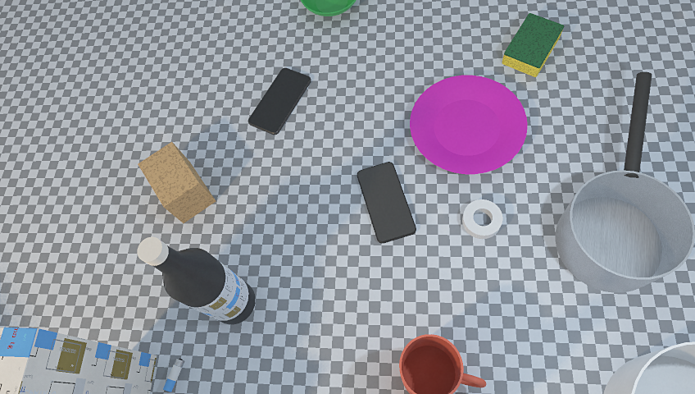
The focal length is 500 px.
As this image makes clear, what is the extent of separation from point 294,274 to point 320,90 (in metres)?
0.377

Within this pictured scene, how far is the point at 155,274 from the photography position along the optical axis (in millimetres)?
892

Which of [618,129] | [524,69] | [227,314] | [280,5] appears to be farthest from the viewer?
[280,5]

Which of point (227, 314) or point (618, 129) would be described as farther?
point (618, 129)

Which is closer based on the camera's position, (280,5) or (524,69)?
(524,69)

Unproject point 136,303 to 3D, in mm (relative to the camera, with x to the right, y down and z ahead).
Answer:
(-368, 185, 875)

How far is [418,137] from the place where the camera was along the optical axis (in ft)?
3.017

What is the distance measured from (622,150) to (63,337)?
908 mm

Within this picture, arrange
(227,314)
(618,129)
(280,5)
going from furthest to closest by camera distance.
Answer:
(280,5), (618,129), (227,314)

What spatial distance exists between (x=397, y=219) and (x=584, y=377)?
0.373 metres

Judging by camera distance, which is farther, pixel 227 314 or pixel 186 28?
pixel 186 28

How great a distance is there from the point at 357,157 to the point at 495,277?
12.82 inches

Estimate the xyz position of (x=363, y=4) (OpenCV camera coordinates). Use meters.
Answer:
(0.034, -0.415, 1.082)

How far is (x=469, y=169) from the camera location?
88.2 cm

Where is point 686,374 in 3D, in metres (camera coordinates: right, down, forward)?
(0.493, 0.258, 0.729)

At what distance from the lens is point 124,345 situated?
848 mm

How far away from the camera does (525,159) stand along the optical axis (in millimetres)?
896

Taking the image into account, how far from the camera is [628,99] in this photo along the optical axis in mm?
918

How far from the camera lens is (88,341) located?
65.7cm

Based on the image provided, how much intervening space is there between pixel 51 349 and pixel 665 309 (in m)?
0.856

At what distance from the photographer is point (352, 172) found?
3.037 feet

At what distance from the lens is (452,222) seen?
866 millimetres

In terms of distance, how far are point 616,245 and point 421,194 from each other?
1.069 feet
